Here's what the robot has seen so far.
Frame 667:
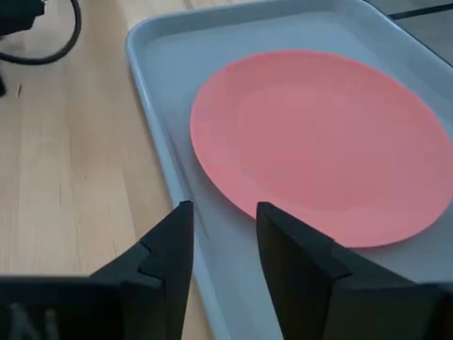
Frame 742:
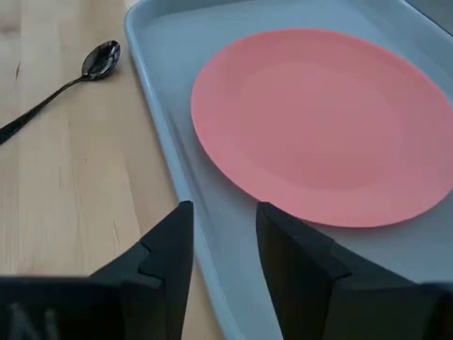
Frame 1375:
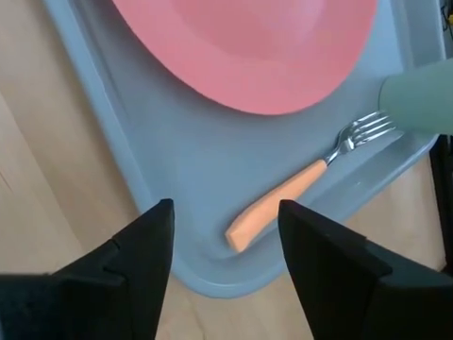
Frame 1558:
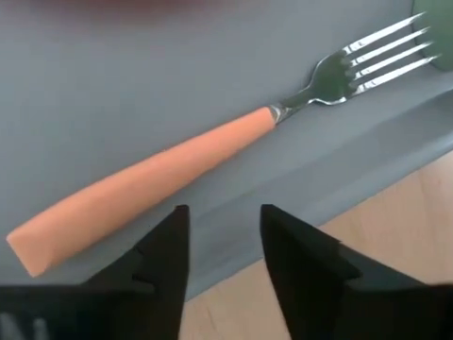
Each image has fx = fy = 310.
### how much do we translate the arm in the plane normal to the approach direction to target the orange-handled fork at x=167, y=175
2.1 centimeters to the left and 1.3 centimeters up should do it.

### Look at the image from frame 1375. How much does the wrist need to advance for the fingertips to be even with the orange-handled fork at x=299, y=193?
I'd say 12.6 centimeters.

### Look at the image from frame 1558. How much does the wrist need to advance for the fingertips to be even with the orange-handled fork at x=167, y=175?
About 1.2 centimeters, forward only.

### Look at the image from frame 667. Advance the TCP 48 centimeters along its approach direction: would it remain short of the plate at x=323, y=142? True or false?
False.

